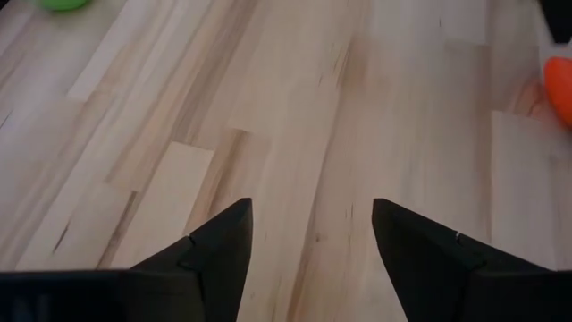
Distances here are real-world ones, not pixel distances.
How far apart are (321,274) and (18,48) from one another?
373mm

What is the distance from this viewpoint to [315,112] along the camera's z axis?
0.266m

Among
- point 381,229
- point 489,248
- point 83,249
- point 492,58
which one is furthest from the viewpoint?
point 492,58

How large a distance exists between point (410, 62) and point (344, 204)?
0.542 ft

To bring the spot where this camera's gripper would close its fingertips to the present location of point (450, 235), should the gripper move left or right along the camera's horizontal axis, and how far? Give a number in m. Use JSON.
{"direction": "right", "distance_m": 0.031}

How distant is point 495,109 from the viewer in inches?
10.53

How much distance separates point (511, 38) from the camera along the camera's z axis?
302 mm

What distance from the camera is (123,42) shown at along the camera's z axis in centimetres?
30.0

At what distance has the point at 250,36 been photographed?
0.992 ft

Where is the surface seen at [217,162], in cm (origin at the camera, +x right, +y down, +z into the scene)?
(-6.0, -0.1, 24.7)

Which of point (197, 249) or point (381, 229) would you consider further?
point (381, 229)

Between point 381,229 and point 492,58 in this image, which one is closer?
point 381,229

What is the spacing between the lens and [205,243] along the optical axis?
0.226 ft

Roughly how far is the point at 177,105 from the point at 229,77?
0.056m

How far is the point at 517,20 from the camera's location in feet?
1.021

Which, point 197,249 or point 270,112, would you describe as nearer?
point 197,249

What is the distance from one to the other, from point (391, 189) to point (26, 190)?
0.994 ft

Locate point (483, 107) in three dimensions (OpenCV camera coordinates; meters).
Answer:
(0.184, -0.052, 0.268)

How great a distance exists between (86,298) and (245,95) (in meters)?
0.252

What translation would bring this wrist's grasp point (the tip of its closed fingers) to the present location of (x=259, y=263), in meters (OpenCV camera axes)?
(-0.031, 0.055, 0.106)

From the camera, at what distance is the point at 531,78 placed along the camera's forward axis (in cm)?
28.1

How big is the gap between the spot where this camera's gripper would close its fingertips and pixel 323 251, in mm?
121

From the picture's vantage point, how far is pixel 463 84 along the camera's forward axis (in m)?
0.279

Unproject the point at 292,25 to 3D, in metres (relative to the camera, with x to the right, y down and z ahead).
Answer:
(0.005, -0.148, 0.308)

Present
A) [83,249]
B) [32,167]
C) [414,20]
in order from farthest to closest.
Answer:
[414,20]
[32,167]
[83,249]

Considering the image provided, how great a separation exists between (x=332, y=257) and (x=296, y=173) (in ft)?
0.236

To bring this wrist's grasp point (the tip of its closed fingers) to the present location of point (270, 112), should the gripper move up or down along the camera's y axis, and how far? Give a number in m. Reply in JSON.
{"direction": "up", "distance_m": 0.066}
